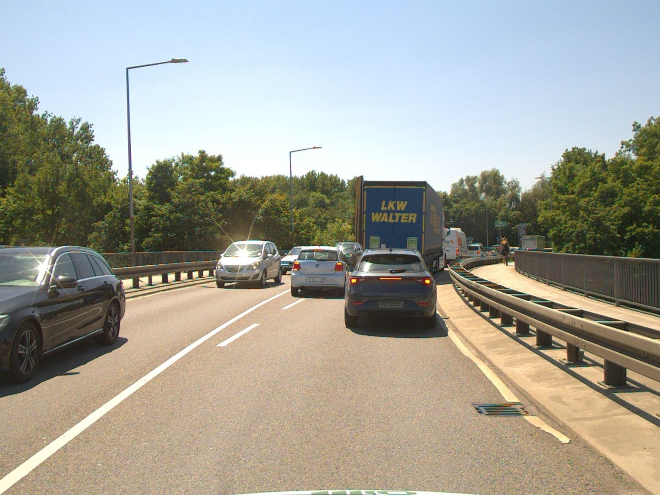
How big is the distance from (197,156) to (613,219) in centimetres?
3740

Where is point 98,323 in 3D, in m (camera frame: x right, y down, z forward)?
(-3.28, 1.03, 9.43)

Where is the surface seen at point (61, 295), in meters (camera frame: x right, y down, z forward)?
(-3.38, 0.57, 8.39)

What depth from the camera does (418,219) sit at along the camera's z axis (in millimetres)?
27129

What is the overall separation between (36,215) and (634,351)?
2297 inches

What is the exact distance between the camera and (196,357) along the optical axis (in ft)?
30.0

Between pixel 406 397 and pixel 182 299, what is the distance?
1289 cm

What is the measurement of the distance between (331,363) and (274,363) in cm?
75

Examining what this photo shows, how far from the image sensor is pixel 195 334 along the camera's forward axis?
37.1 ft

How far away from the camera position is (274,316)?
14614 mm

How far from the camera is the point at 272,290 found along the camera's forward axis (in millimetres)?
22161

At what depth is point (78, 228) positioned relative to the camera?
60.8 metres

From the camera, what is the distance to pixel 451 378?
7.90 metres

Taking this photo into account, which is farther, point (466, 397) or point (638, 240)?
point (638, 240)

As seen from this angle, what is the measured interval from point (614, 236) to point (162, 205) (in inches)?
1518

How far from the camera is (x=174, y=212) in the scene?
50.0m

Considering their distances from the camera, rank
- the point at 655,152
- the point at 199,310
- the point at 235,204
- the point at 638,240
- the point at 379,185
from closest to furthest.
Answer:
the point at 199,310 → the point at 379,185 → the point at 235,204 → the point at 638,240 → the point at 655,152

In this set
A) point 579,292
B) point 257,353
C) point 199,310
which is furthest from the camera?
point 579,292

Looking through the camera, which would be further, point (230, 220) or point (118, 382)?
point (230, 220)

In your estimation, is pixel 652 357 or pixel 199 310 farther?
pixel 199 310

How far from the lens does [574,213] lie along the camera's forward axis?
209ft

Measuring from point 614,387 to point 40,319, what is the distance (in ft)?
20.3

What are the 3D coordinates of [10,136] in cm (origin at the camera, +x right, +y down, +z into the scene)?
(-3635, -1200, 7550)
